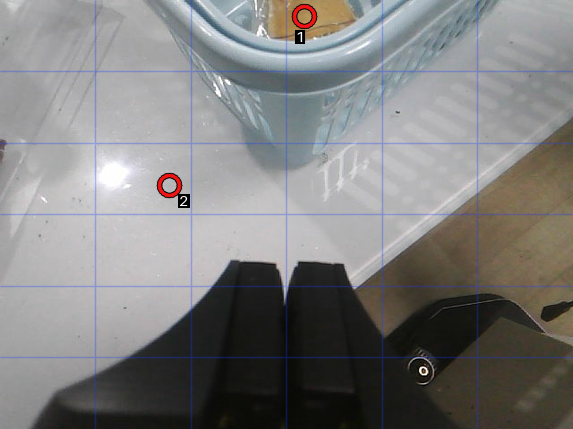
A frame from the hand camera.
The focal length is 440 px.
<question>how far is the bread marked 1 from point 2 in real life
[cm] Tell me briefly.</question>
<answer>About 17.4 centimetres.</answer>
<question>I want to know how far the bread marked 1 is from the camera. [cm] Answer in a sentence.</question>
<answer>The camera is 34.8 centimetres from the bread marked 1.</answer>
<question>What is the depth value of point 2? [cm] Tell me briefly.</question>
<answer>Depth: 36.3 centimetres.</answer>
